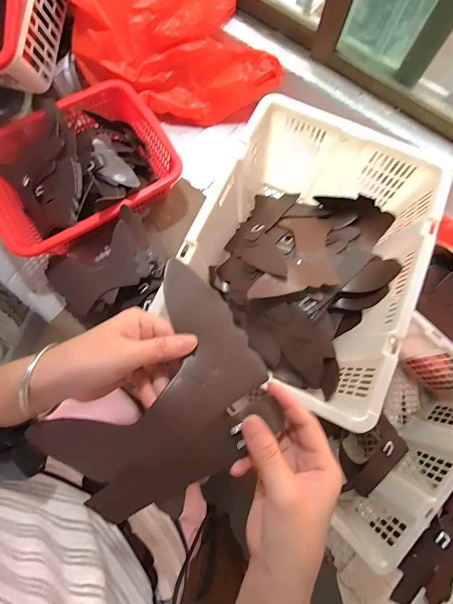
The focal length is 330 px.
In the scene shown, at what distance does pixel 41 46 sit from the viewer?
2.179 feet

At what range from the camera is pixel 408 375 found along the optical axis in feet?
2.372

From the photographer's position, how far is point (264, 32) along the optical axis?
804mm

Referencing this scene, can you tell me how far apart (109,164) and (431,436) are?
0.831 metres

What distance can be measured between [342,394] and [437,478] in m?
0.253

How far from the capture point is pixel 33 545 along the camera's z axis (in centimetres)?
29.6

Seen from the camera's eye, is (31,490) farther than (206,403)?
Yes

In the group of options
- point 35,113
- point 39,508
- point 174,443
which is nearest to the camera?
point 174,443

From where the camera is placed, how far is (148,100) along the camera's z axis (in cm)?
80.8

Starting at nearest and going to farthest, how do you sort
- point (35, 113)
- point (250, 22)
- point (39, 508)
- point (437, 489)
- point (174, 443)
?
point (174, 443)
point (39, 508)
point (437, 489)
point (35, 113)
point (250, 22)

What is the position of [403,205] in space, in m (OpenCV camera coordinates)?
(0.285, -0.156, 0.529)

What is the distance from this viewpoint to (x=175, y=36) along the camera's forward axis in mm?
771

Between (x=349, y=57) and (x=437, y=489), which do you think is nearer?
(x=437, y=489)

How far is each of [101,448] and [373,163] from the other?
517 millimetres

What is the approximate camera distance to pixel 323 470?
0.888ft

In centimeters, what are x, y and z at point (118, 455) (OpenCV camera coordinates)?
(-9.0, 12.7, 28.4)

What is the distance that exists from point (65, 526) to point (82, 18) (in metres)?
0.897

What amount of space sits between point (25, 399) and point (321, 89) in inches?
33.85

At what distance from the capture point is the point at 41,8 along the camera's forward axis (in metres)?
0.633

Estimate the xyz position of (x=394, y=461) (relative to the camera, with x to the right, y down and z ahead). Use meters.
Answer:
(0.307, 0.289, 0.621)

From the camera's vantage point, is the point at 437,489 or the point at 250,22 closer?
the point at 437,489

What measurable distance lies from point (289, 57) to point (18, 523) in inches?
39.32

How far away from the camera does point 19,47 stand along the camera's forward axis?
1.913 feet
